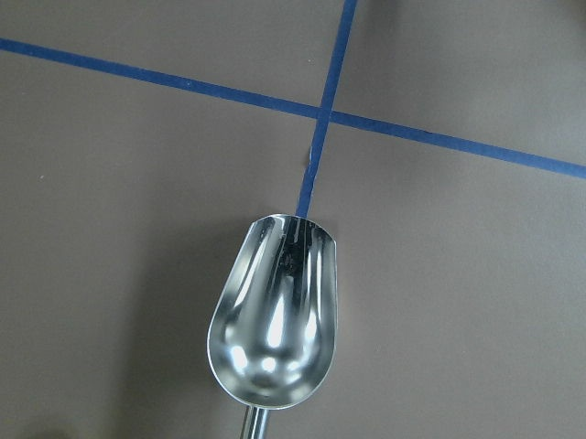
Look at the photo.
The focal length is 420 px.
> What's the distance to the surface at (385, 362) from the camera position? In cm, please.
Estimated at 36.3 cm.
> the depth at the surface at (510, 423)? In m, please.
About 0.362 m.
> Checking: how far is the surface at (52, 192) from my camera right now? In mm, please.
Estimated at 363 mm.
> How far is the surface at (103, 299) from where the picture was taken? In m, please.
It's 0.364 m away.
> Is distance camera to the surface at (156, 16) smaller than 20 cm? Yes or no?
No.
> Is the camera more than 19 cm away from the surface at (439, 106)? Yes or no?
Yes.
